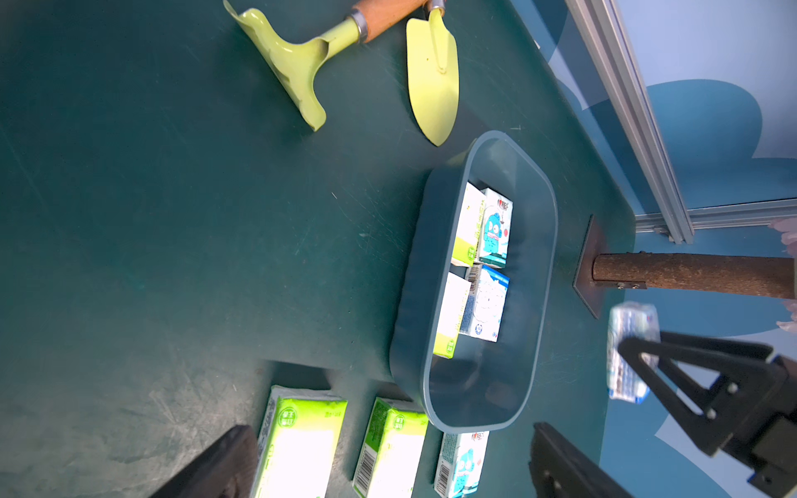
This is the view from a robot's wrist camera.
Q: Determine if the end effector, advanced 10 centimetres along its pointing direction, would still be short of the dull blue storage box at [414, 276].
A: yes
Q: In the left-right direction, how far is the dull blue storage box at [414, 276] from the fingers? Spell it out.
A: two centimetres right
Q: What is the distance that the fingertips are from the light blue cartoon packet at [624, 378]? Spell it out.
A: twenty-three centimetres
